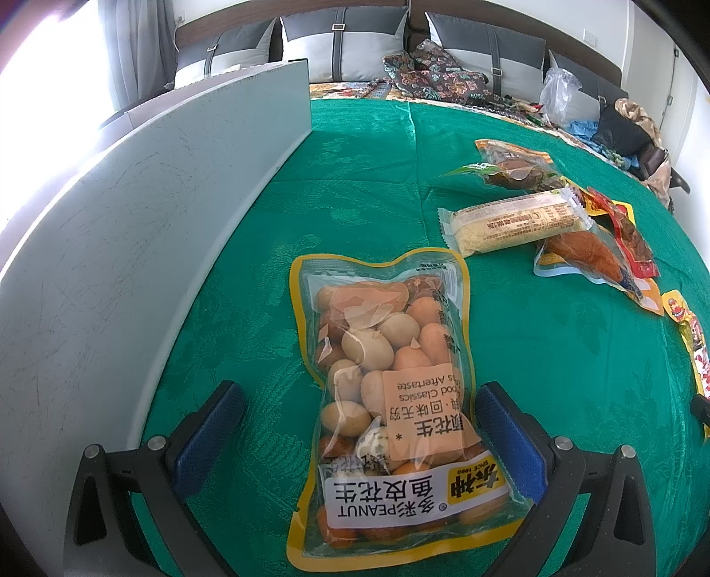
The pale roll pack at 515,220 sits 14 centimeters from the camera.
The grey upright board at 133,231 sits 8 centimeters from the camera.
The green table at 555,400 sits 10 centimeters from the camera.
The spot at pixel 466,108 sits 63 centimeters from the camera.
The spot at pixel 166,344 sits 11 centimeters from the camera.
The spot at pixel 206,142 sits 11 centimeters from the camera.
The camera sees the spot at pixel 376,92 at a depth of 69 centimeters.
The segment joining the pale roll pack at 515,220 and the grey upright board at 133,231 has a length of 20 centimeters.
